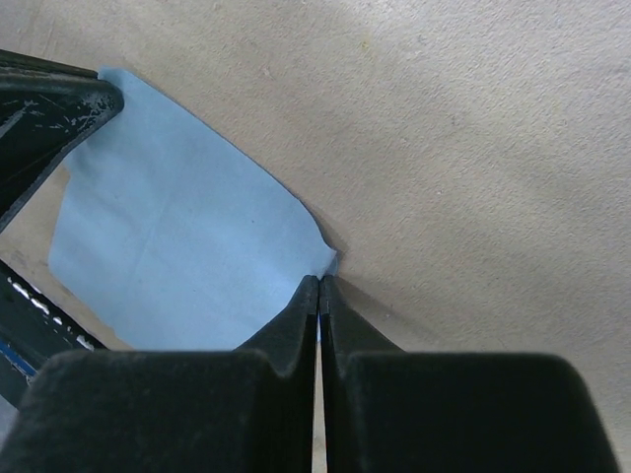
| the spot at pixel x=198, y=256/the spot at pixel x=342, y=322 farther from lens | the spot at pixel x=198, y=256 |
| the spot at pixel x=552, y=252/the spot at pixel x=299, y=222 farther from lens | the spot at pixel x=299, y=222 |
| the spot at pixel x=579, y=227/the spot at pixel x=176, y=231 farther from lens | the spot at pixel x=176, y=231 |
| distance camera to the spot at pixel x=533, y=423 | 31 mm |
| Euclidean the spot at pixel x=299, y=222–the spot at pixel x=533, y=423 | 120 mm |
